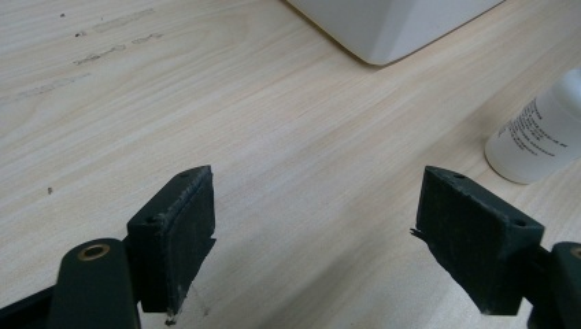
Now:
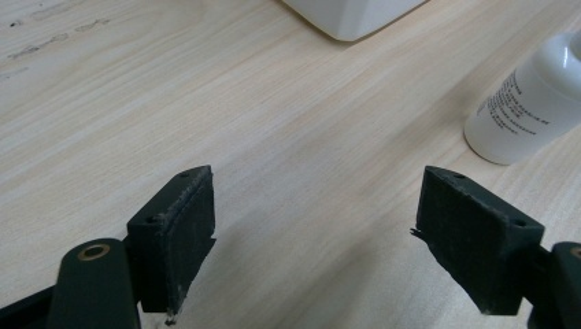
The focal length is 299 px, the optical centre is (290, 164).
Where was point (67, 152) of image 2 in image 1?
[125, 150]
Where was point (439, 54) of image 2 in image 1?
[460, 80]
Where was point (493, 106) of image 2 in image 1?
[514, 129]
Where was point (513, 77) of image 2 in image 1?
[533, 104]
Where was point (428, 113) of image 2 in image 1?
[451, 133]
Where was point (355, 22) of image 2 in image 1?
[387, 48]
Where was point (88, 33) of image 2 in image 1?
[143, 45]
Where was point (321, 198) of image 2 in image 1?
[354, 204]
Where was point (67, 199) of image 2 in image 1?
[125, 192]
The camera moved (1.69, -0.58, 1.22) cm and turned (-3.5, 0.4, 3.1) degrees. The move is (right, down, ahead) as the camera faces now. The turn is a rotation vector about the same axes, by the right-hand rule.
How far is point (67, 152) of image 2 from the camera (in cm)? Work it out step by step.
Same point in image 1: (125, 150)
Lens distortion: small
Without the rotation = (125, 150) rotated by (3.5, -0.4, -3.1) degrees = (121, 141)
Parallax in x = 121 - 67 = 54 px
Pixels from centre = 121 - 290 = -169 px
Depth = (focal length * move right - pixels from centre * move ahead) / parallax = (299 * 1.69 - (-169) * 1.22) / 54 = (505.31 - (-206.18)) / 54 = 711.49 / 54 = 13.2 cm
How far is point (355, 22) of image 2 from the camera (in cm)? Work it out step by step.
Same point in image 1: (387, 48)
Lens distortion: small
Without the rotation = (387, 48) rotated by (3.5, -0.4, -3.1) degrees = (380, 22)
Parallax in x = 380 - 355 = 25 px
Pixels from centre = 380 - 290 = 90 px
Depth = (focal length * move right - pixels from centre * move ahead) / parallax = (299 * 1.69 - 90 * 1.22) / 25 = (505.31 - 109.8) / 25 = 395.51 / 25 = 15.8 cm
